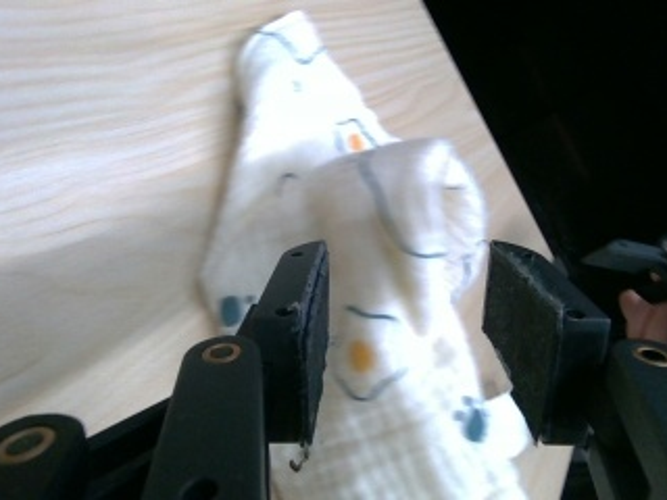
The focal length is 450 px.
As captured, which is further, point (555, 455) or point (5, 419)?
point (555, 455)

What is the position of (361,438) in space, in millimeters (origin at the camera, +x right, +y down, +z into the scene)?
(9, 58, 137)

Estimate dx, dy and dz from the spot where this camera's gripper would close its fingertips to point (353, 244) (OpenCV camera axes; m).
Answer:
(-0.011, -0.009, 0.050)

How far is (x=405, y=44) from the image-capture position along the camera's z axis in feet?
1.048

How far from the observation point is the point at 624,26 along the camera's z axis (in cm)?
89.6

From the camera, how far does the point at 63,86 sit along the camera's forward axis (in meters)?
0.156

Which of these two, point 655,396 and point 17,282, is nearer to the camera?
point 655,396

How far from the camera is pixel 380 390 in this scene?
0.141 meters

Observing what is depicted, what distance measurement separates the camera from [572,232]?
116.9cm

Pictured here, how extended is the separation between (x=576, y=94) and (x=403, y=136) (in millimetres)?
972

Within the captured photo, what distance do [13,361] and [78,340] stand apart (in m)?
0.015

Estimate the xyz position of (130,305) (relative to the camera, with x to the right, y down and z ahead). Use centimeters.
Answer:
(-6.4, 1.7, 14.8)

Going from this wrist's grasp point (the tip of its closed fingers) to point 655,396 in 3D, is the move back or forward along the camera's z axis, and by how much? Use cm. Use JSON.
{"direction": "back", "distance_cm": 5.8}

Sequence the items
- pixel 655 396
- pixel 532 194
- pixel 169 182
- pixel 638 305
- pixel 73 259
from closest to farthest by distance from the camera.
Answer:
1. pixel 655 396
2. pixel 73 259
3. pixel 169 182
4. pixel 638 305
5. pixel 532 194

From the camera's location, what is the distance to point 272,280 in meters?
0.087

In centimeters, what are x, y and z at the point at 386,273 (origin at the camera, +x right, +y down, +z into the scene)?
(1.9, 0.8, 15.7)

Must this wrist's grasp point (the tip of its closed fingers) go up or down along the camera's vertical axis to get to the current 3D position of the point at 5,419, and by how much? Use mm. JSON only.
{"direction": "down", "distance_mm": 36}

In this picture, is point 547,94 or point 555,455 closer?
point 555,455

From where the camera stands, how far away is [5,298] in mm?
128

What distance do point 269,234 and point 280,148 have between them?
47mm

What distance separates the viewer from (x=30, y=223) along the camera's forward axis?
13.8 centimetres

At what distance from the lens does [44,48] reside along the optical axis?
15.6 cm

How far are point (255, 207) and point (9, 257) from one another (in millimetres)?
82

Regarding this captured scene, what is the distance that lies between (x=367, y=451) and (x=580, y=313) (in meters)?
0.088

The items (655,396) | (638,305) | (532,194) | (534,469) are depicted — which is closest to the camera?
(655,396)

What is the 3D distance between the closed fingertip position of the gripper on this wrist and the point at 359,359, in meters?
0.044

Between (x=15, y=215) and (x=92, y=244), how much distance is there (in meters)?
0.021
